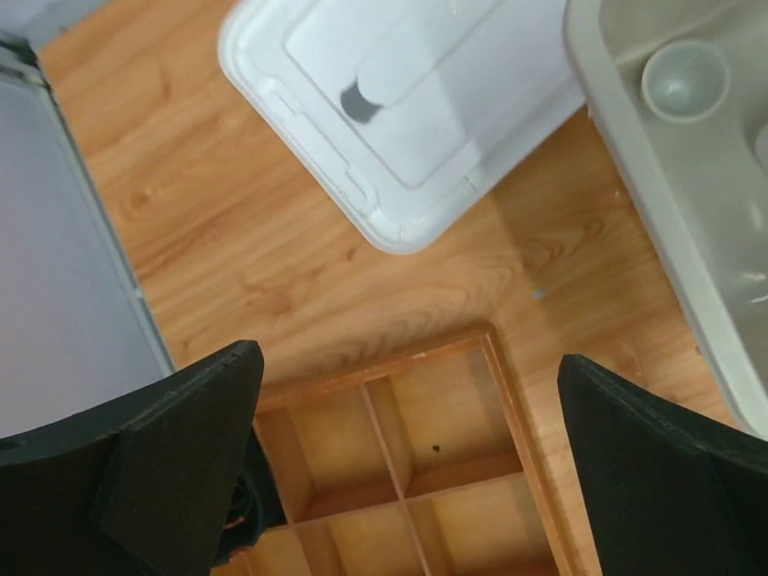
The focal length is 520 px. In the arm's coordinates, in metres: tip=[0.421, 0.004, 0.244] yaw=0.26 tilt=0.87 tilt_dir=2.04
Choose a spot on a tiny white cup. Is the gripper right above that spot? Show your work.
Tiny white cup: pixel (684, 78)
Going straight down, the gripper lands at: (489, 313)
Gap right in the image ≈ 0.118 m
Gap up in the image ≈ 0.149 m
Image right, in the arm's axes = (cos(yaw), sin(yaw)) = (cos(0.26), sin(0.26)) = (0.966, 0.257)
Image up, in the arm's axes = (-sin(yaw), cos(yaw)) = (-0.257, 0.966)
Move = gap right × image right + gap up × image up = 0.118 × (0.966, 0.257) + 0.149 × (-0.257, 0.966) = (0.076, 0.174) m
Goal = tip + move = (0.421, 0.004) + (0.076, 0.174) = (0.497, 0.178) m
Distance to move = √(0.076² + 0.174²) = 0.190 m
Lined up (within 0.02 m)? 0.190 ≥ 0.02, so no
